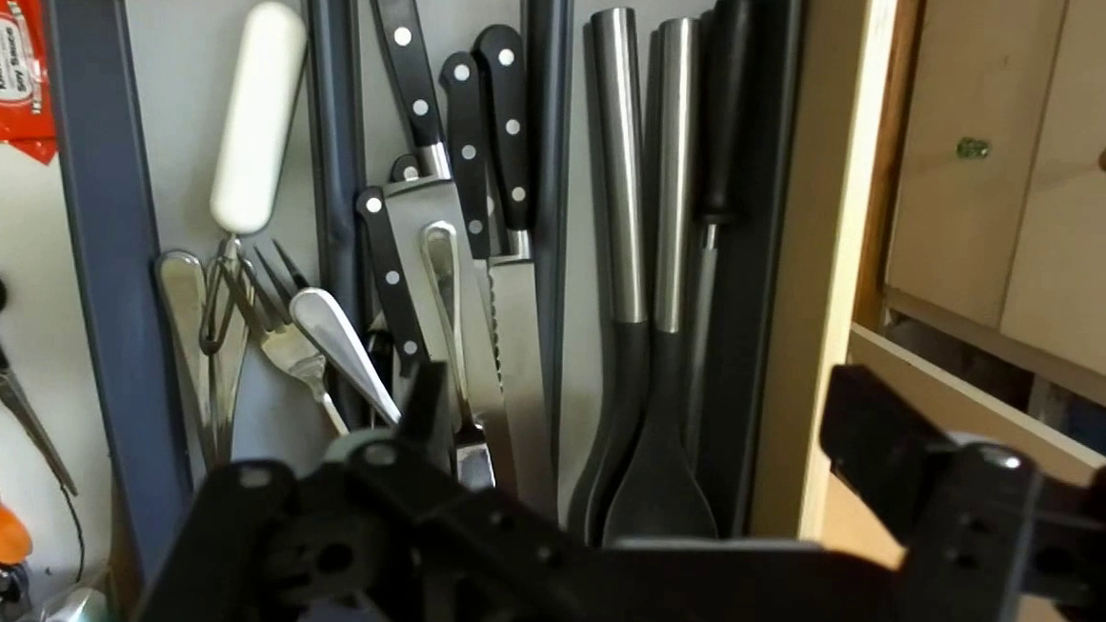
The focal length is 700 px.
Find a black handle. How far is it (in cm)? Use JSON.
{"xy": [498, 50], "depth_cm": 34.1}
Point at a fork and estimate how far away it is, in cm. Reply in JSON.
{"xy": [291, 351], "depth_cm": 38.4}
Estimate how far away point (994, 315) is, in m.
0.896
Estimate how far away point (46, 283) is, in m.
0.383
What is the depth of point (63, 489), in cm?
41.5
